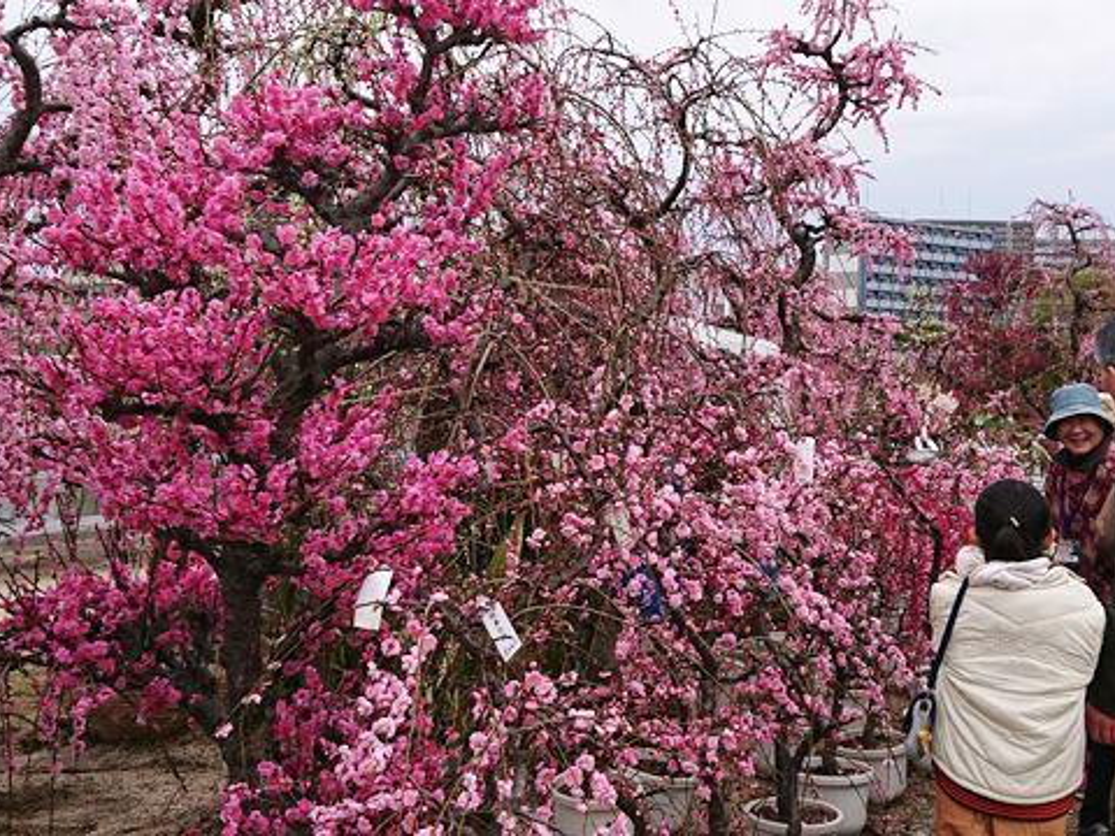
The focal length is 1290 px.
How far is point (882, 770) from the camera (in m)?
3.921
